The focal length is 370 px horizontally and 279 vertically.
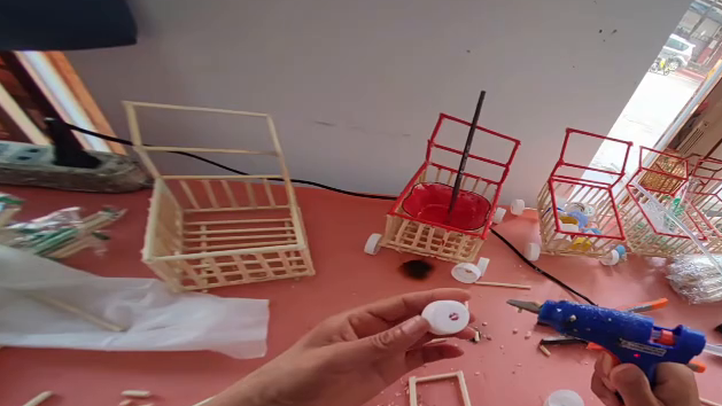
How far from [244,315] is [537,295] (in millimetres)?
276

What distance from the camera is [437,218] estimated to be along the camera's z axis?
448mm

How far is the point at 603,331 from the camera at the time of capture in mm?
169

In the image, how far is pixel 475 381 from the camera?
292mm

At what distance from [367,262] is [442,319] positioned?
0.218 m

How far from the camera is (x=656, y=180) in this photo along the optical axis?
0.589 m

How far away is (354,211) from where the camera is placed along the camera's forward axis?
0.515 metres

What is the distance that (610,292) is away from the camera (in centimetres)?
39.2

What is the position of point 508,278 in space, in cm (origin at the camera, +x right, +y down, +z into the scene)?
(15.5, 11.0, 41.3)

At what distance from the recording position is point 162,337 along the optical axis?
0.345 m

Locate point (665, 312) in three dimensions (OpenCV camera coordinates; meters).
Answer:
(0.363, 0.174, 0.351)

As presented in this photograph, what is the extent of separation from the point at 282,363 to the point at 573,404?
8.99 inches

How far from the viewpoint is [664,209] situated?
1.503 feet

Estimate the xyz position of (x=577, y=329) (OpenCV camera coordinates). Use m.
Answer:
(0.113, 0.094, 0.179)

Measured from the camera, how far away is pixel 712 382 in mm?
252

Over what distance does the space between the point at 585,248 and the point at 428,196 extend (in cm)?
21.5
